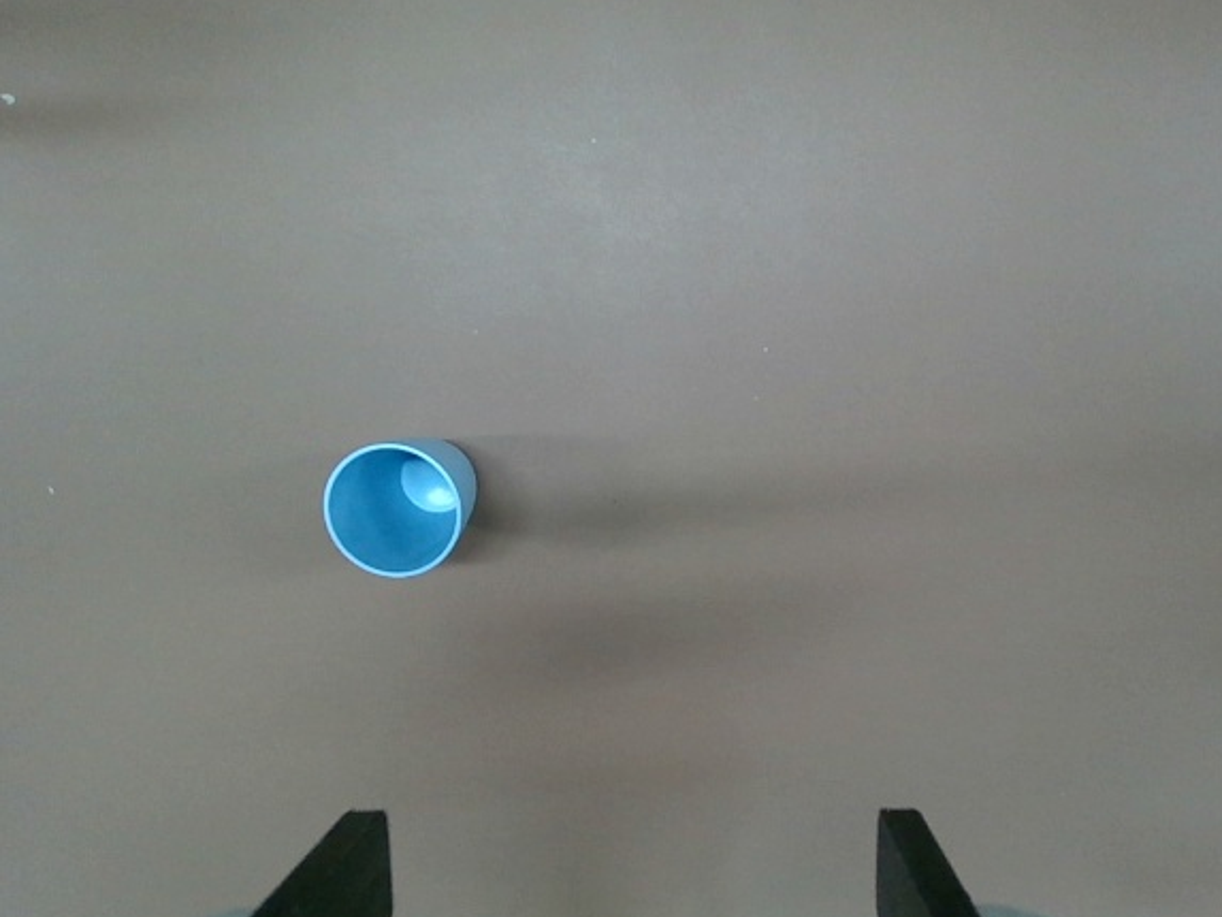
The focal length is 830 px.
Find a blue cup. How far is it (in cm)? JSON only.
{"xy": [399, 495], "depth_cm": 56.7}
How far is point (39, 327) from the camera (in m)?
0.539
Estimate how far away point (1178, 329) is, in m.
0.583
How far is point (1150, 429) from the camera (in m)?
0.599
